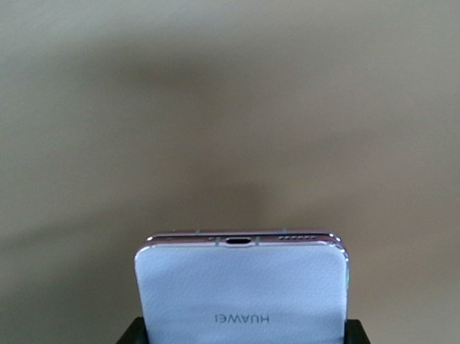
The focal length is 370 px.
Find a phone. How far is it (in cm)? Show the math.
Location: (243, 307)
Edge pixels: (146, 323), (344, 323)
Size in pixels = 344 - 146 = 198 px
Actual size: about 7.3 cm
Depth = focal length * actual size / size in pixels = 370 * 7.3 / 198 = 13.6 cm
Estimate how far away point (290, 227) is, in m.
0.245
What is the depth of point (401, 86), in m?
0.229
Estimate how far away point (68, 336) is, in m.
0.228
